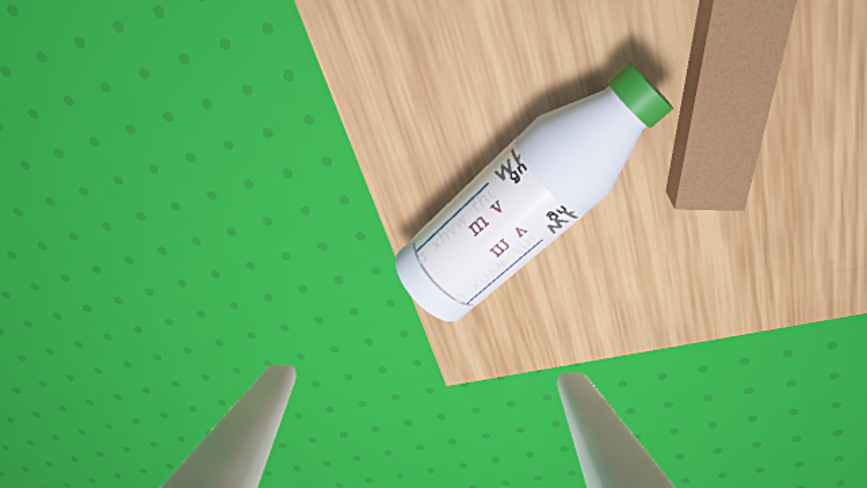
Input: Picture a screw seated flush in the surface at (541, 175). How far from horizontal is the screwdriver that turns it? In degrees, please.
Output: 63
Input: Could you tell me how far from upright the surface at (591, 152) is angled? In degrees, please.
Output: 66
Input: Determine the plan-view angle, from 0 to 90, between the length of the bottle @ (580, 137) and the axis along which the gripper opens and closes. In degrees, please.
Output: 50
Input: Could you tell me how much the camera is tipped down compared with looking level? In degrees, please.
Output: 59
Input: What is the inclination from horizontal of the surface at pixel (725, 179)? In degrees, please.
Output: 0
